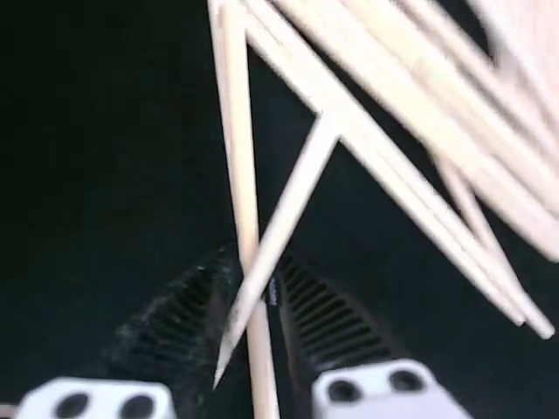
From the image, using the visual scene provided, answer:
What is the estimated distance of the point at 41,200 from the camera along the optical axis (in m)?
0.112

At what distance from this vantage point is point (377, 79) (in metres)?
0.128

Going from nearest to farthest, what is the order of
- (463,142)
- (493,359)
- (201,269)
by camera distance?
(201,269) < (463,142) < (493,359)

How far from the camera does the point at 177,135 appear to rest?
11.9 cm

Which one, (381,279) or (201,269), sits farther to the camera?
(381,279)

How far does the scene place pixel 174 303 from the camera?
0.330 ft

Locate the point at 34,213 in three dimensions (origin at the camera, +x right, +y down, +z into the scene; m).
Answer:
(-0.068, 0.003, 0.113)

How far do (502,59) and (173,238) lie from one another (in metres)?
0.125

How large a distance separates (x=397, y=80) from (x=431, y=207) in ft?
0.150

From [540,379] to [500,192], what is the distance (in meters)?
0.103

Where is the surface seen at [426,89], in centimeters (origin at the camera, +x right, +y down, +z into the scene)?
(5.0, -3.8, 13.1)

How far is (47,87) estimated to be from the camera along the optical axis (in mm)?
107

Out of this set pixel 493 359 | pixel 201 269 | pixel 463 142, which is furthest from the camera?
pixel 493 359

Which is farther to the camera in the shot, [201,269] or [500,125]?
[500,125]

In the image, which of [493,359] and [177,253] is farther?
[493,359]

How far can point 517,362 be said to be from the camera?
7.09 inches

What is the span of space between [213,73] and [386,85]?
0.182 ft

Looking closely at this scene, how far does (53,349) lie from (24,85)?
3.04 inches

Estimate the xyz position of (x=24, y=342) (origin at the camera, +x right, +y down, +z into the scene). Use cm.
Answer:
(-7.4, 4.1, 11.8)

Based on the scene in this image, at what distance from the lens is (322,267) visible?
0.462 feet

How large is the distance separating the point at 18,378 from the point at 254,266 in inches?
3.12

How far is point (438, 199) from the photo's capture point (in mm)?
141

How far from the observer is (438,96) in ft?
0.435
